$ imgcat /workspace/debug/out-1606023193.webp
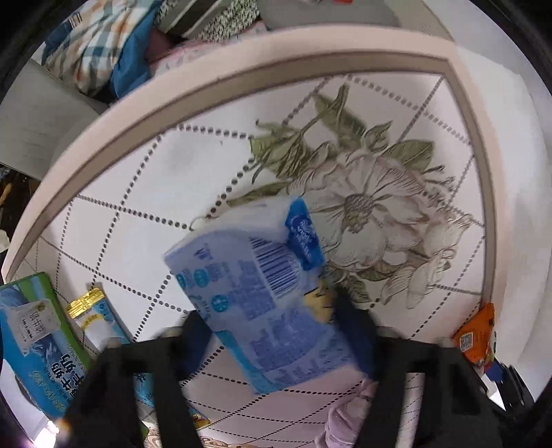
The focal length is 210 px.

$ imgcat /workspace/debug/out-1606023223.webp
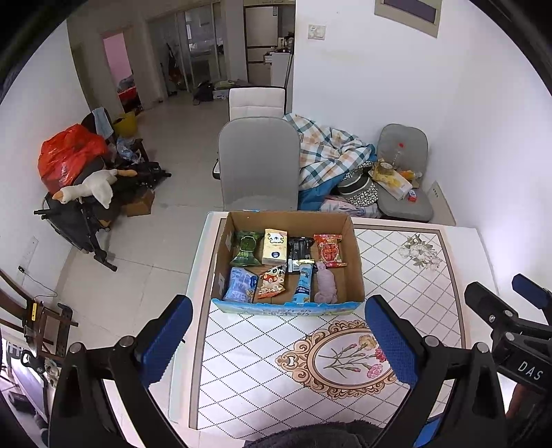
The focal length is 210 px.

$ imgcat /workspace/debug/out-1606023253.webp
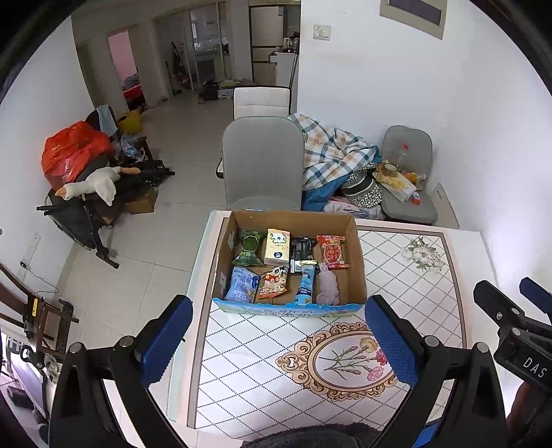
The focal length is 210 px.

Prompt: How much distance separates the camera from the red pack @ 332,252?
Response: roughly 22.0 inches

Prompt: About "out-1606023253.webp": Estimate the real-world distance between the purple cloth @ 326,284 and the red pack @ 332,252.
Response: roughly 4.0 inches

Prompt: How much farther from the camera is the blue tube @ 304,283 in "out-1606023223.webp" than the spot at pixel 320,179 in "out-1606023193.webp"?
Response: 14.9 inches

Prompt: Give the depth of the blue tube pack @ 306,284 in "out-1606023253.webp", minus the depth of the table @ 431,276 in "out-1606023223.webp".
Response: -3.3 inches

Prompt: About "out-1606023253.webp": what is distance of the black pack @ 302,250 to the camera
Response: roughly 22.5 inches

